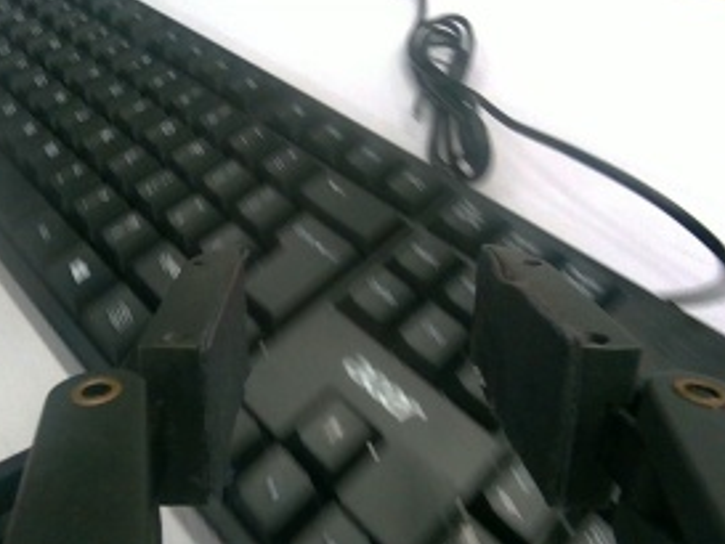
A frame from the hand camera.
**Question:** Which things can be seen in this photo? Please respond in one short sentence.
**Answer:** A black keyboard, a bundled black cable, a pale surface and two dark gripper fingers are visible.

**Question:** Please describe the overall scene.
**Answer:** A black keyboard lies diagonally across a pale surface, with a bundled black cable behind it. Two dark gripper fingers reach into the view from the lower left and lower right. The image is somewhat blurred.

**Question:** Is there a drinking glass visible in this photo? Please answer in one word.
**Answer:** No

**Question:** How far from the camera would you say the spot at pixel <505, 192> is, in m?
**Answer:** about 0.222 m

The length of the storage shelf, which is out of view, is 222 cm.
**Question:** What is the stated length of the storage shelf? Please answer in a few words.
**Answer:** 222 cm

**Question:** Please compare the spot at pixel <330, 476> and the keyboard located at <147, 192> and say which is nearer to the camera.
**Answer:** the spot at pixel <330, 476>

